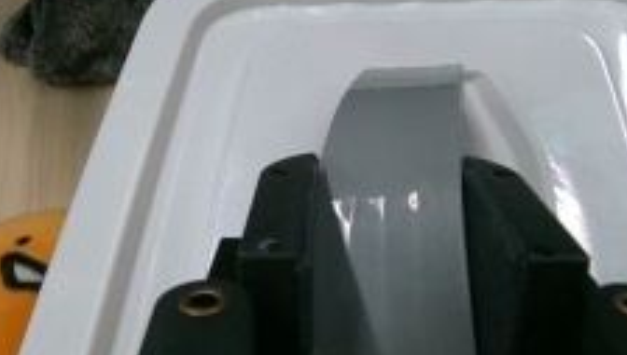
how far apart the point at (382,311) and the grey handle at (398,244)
Around 1.0 centimeters.
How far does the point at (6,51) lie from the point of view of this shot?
Around 42.3 centimeters.
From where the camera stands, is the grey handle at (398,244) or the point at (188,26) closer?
The grey handle at (398,244).
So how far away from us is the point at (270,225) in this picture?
Around 7.9 centimeters.
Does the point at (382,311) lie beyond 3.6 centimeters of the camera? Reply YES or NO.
YES.
